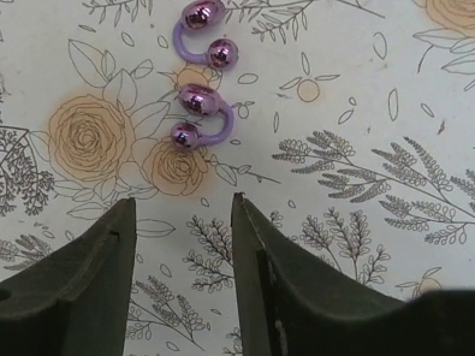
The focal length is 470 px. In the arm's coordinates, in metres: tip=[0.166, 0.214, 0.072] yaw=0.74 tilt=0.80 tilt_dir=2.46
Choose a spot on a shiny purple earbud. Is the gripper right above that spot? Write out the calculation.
Shiny purple earbud: at (202, 12)
Going straight down, the gripper lands at: (206, 181)
Gap right in the picture: about 0.001 m
Gap up in the picture: about 0.069 m
Picture right, in the arm's axes = (cos(yaw), sin(yaw)) = (cos(0.74), sin(0.74)) = (0.738, 0.674)
Picture up, in the arm's axes = (-sin(yaw), cos(yaw)) = (-0.674, 0.738)
Move = gap right * picture right + gap up * picture up = 0.001 * (0.738, 0.674) + 0.069 * (-0.674, 0.738) = (-0.046, 0.052) m
New position = tip + move = (0.166, 0.214) + (-0.046, 0.052) = (0.120, 0.266) m
Distance to move = sqrt((-0.046)^2 + 0.052^2) = 0.069 m
Lined up (within 0.02 m)? 0.069 >= 0.02, so no
